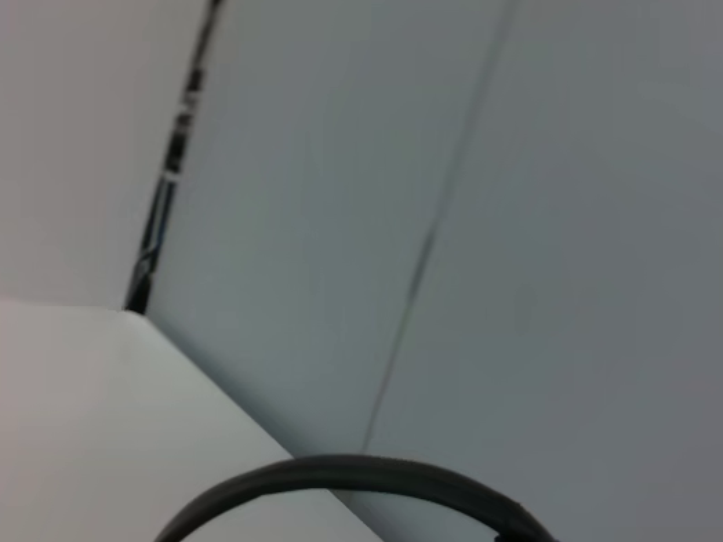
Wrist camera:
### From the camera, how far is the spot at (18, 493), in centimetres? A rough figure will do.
49 centimetres.

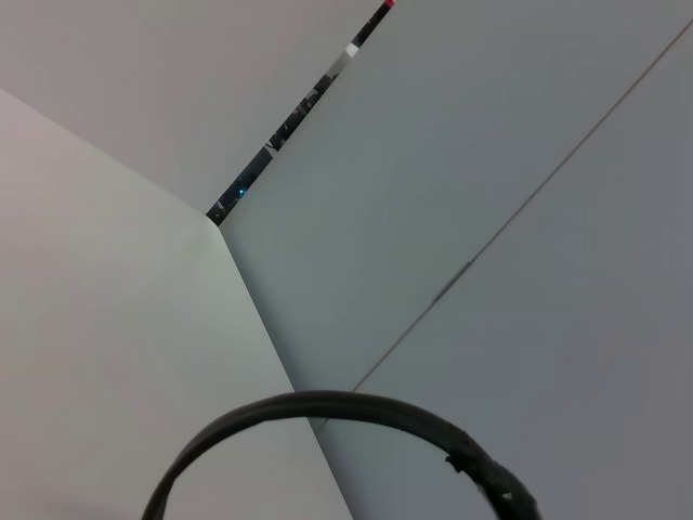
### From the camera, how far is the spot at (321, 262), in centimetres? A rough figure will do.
69 centimetres.

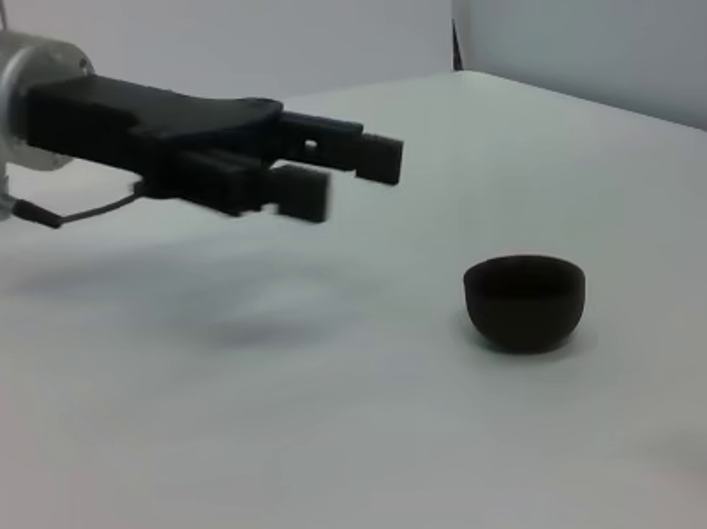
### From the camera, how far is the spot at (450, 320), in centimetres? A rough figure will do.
49 centimetres.

